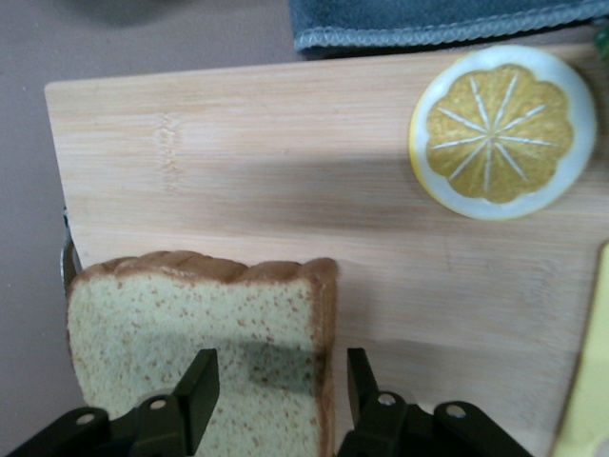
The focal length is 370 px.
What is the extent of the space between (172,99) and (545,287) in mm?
171

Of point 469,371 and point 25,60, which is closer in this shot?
point 469,371

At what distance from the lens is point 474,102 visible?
127 mm

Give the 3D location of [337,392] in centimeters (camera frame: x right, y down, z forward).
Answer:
(1.5, 7.8, 17.7)

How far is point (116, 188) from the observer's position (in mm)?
184

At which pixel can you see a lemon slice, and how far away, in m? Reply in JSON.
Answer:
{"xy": [500, 131], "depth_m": 0.126}

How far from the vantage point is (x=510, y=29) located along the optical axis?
127mm

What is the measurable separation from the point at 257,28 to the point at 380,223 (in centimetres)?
9.8

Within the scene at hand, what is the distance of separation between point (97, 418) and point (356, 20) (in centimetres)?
15.8

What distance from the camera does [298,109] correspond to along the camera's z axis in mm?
148

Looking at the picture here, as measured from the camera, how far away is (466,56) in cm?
12.4

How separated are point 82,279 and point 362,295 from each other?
137 millimetres

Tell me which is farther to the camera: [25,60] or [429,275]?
[25,60]

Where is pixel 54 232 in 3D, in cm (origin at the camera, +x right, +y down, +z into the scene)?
(-14.9, 0.2, 21.6)

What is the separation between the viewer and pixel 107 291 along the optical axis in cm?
17.9

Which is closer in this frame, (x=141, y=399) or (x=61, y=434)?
(x=61, y=434)

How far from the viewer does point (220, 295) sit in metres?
0.161

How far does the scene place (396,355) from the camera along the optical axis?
0.162 meters
